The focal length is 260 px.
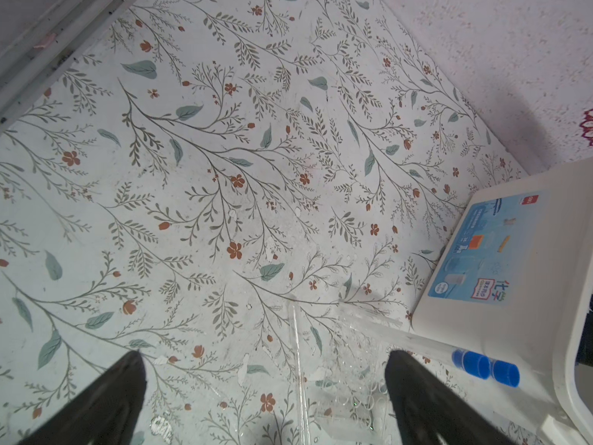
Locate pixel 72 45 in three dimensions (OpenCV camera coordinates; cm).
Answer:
(-22.6, -16.8, 23.5)

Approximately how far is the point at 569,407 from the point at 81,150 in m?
0.47

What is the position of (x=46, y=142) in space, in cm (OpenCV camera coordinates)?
(-23.2, -6.9, 21.4)

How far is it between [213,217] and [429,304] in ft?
1.05

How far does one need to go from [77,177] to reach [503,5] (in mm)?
617

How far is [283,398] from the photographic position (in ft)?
0.99

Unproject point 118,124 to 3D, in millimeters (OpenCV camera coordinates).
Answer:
(-182, -93, 244)

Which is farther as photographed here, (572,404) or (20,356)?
(572,404)

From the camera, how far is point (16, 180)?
0.662 ft

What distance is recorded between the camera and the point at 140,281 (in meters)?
0.24

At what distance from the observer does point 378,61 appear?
16.67 inches

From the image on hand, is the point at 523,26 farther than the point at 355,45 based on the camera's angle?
Yes

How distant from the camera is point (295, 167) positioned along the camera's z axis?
0.34 metres

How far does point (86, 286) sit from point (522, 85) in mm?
719

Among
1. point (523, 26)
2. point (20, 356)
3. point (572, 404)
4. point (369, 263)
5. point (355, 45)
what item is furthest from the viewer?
point (523, 26)

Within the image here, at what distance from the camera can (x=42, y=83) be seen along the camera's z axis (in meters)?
0.22

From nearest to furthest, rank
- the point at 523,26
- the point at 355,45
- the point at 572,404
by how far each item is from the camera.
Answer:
the point at 572,404, the point at 355,45, the point at 523,26

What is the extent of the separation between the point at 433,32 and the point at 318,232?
0.42 meters

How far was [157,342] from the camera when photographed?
0.801 feet

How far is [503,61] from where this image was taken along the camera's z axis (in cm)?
48.4

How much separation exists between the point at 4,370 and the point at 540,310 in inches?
19.28

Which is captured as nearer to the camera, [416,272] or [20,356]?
[20,356]

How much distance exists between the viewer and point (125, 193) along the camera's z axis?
24.1cm
